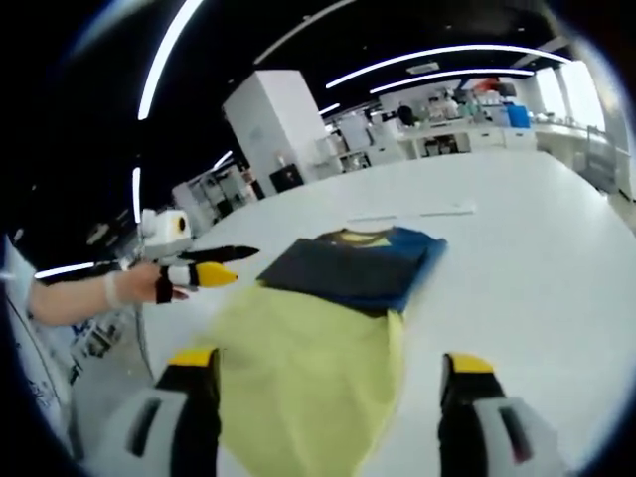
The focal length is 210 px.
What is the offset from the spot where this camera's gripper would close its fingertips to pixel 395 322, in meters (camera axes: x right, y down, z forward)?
(0.058, 0.014, 0.074)

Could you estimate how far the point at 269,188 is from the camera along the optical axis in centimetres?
310.7

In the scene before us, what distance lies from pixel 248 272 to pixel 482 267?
47.3 cm

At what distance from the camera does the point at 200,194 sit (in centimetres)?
482.0

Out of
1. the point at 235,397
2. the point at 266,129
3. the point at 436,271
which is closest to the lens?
the point at 235,397

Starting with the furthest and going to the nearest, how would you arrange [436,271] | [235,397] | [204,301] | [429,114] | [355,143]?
[429,114]
[355,143]
[204,301]
[436,271]
[235,397]

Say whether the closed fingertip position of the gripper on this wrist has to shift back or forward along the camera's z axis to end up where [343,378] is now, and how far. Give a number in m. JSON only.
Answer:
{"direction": "forward", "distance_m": 0.049}

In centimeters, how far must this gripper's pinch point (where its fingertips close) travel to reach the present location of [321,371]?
9.3

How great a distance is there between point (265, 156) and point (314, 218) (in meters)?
2.74

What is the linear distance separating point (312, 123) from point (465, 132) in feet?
7.49

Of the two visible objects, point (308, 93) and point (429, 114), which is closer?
point (308, 93)

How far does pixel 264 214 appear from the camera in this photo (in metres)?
0.98

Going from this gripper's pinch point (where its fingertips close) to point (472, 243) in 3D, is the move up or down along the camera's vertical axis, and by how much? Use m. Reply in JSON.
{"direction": "up", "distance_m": 0.072}

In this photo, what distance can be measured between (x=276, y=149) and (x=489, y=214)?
2954mm

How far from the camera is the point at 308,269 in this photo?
1.184 feet

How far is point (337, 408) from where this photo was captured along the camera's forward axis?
151mm

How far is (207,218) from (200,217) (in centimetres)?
21.1

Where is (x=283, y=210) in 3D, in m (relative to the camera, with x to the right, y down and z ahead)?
(-0.191, -0.195, 0.875)

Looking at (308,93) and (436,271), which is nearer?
(436,271)

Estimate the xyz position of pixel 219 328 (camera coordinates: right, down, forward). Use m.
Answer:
(-0.200, 0.135, 0.331)

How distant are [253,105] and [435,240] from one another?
3.27 metres

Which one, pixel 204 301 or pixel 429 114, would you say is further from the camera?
pixel 429 114

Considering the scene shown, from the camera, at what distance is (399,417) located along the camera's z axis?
126 millimetres

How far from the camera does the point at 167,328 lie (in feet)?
1.38

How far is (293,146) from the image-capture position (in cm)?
257.3

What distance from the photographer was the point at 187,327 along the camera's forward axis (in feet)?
1.26

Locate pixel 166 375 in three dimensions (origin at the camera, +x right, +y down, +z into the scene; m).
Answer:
(-0.072, 0.054, 0.061)
